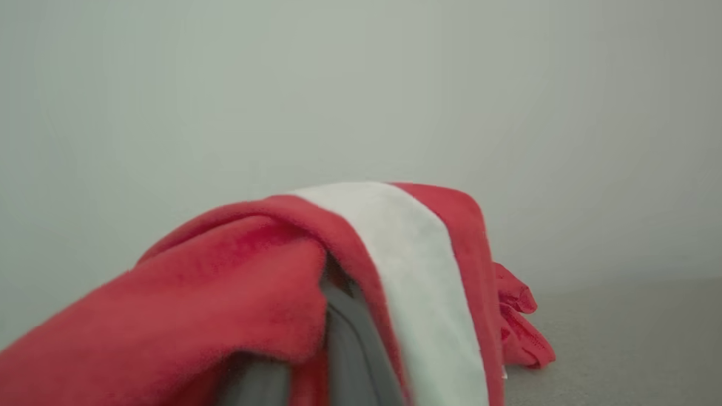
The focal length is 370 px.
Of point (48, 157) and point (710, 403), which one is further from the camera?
point (48, 157)

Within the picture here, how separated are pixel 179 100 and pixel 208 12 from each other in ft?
0.48

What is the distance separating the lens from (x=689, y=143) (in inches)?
30.67

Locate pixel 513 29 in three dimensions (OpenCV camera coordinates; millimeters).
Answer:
(257, -296, 658)

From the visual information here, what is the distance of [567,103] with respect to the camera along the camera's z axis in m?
0.71

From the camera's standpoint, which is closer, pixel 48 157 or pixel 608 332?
pixel 608 332

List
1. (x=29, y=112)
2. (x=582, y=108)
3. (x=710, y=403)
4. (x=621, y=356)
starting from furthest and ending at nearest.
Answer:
1. (x=582, y=108)
2. (x=29, y=112)
3. (x=621, y=356)
4. (x=710, y=403)

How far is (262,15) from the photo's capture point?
0.58 meters

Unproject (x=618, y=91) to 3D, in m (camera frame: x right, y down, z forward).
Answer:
(0.472, -0.206, 0.722)

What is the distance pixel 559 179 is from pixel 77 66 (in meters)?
0.89

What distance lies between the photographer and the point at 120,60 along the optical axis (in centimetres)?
55.3

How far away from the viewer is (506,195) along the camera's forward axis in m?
0.74

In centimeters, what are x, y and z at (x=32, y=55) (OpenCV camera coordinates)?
(-53.3, -24.4, 52.3)

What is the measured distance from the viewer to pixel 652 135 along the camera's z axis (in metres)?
0.76

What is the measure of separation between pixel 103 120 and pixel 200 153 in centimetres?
17.0

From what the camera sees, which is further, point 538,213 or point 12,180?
point 538,213

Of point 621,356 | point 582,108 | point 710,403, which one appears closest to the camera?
point 710,403

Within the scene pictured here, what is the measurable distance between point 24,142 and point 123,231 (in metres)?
0.22

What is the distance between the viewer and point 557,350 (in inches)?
15.47

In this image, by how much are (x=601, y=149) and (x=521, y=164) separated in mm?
161

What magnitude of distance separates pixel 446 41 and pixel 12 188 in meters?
0.81

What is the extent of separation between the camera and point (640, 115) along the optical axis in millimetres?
744

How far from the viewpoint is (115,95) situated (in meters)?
0.56
